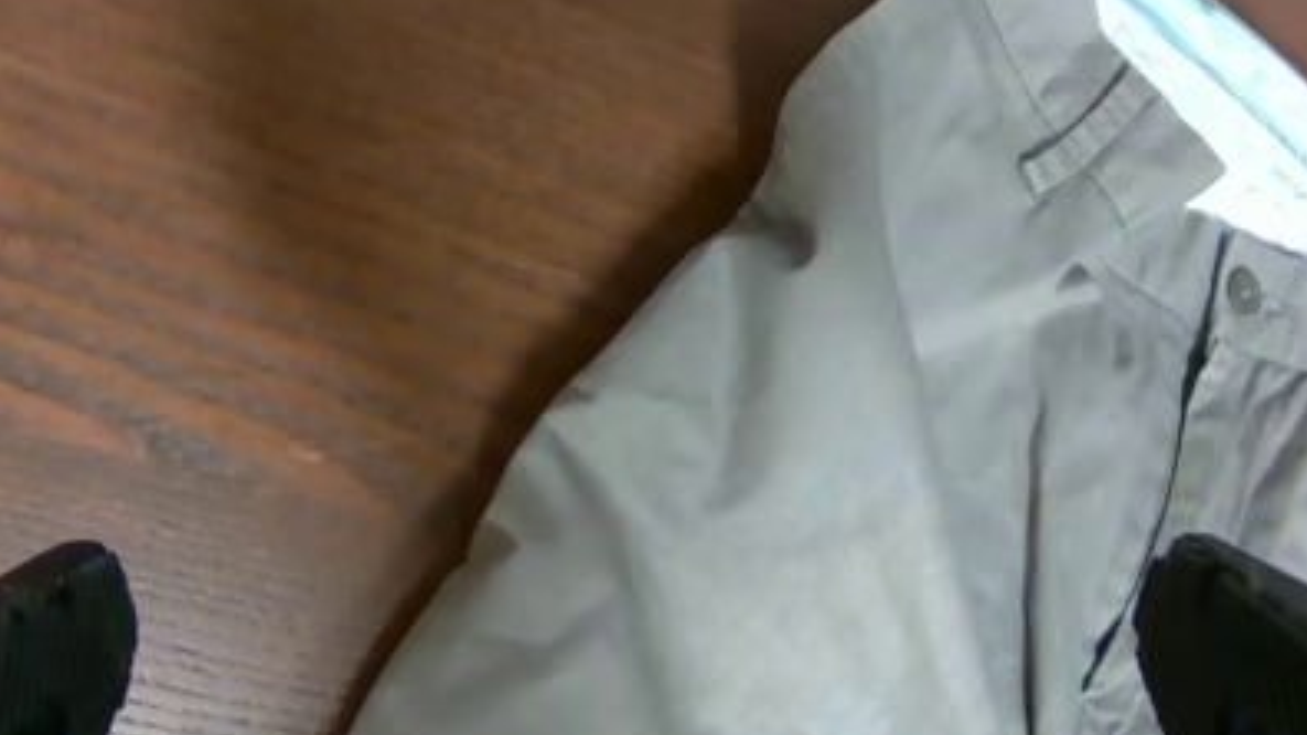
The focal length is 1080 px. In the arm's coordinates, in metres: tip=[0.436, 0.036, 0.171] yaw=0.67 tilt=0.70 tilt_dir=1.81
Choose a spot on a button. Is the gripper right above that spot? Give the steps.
Button: at (1245, 296)
Where the gripper would land: (385, 469)
Error right in the picture ≈ 0.264 m
Error up in the picture ≈ 0.053 m
Picture right, in the arm's axes = (cos(yaw), sin(yaw)) = (cos(0.67), sin(0.67)) = (0.784, 0.621)
Picture up, in the arm's axes = (-sin(yaw), cos(yaw)) = (-0.621, 0.784)
Move = error right × picture right + error up × picture up = 0.264 × (0.784, 0.621) + 0.053 × (-0.621, 0.784) = (0.174, 0.205) m
Goal = tip + move = (0.436, 0.036) + (0.174, 0.205) = (0.610, 0.241) m
Length of the move = √(0.174² + 0.205²) = 0.269 m
Lined up (within 0.02 m)? 0.269 ≥ 0.02, so no
